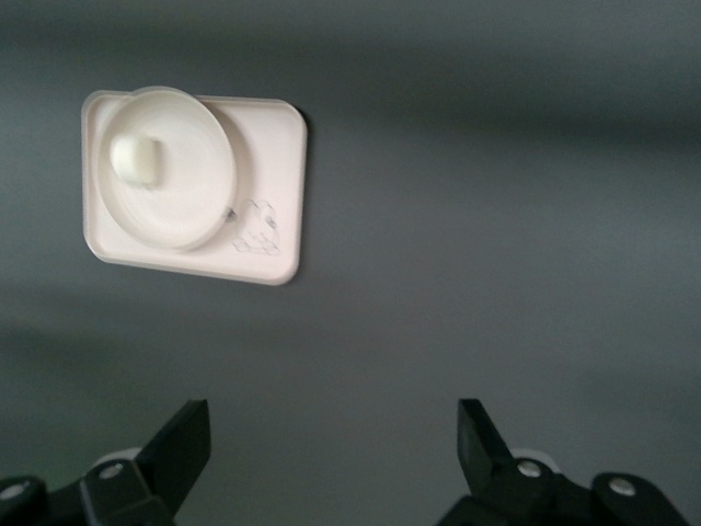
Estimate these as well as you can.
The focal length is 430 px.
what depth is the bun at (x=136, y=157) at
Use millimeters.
Maybe 514 millimeters.
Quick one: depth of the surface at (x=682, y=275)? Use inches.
Maybe 18.2 inches.
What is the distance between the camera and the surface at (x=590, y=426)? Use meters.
Maybe 0.507 meters.
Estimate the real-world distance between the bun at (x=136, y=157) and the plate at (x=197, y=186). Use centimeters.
About 7.8 centimeters apart.
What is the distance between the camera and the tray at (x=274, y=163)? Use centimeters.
The depth is 52.3 centimeters.
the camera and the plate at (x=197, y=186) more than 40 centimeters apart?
yep
